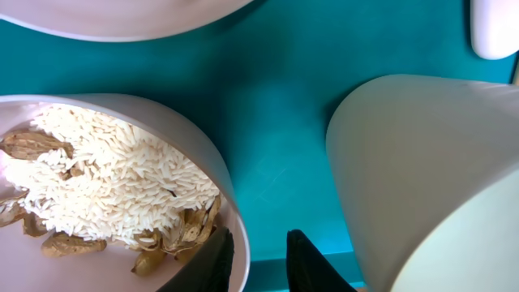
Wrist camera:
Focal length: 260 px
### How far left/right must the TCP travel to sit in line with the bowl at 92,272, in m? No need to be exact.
Left 0.09 metres.

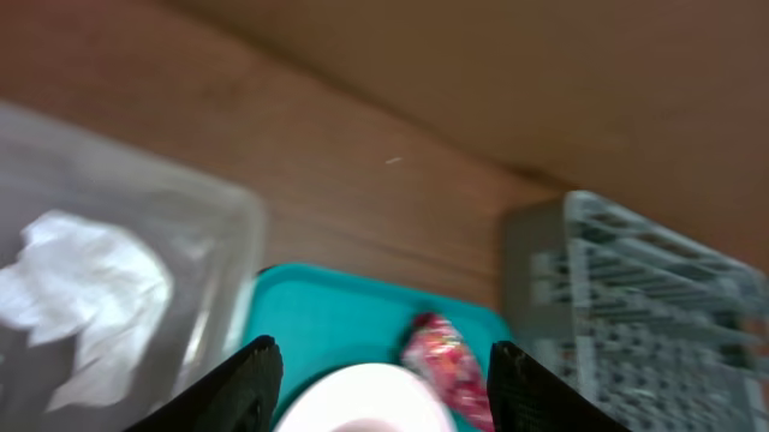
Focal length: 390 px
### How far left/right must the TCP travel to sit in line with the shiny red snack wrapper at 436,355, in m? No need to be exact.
Right 0.05 metres.

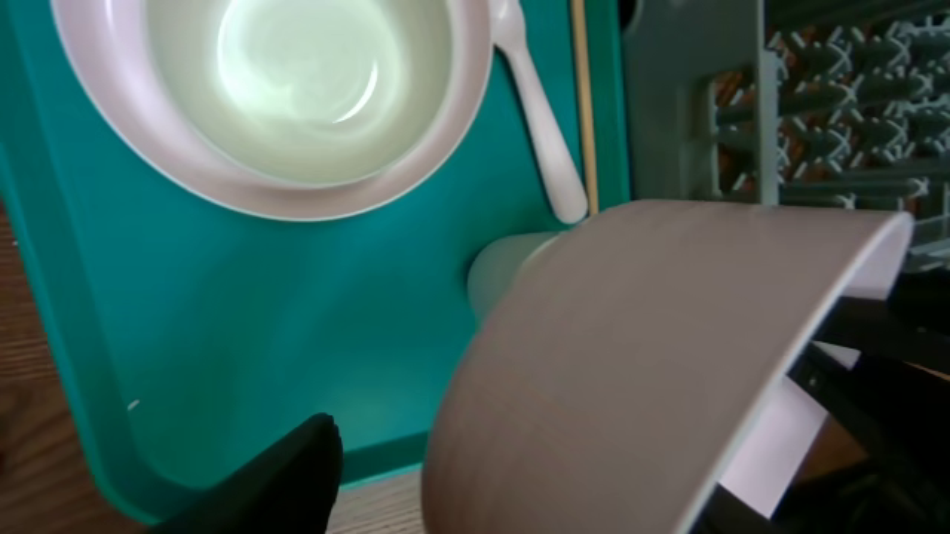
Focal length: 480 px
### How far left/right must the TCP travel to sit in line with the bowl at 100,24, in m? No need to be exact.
Left 0.16 metres.

